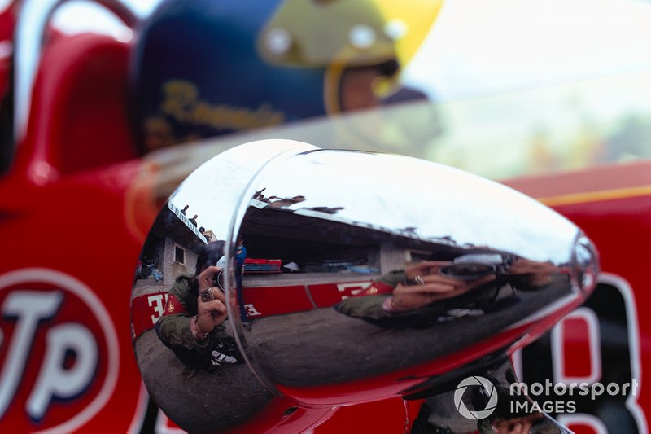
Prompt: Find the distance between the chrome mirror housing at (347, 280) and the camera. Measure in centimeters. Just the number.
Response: 40.5

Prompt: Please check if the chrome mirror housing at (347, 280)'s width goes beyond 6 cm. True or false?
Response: true

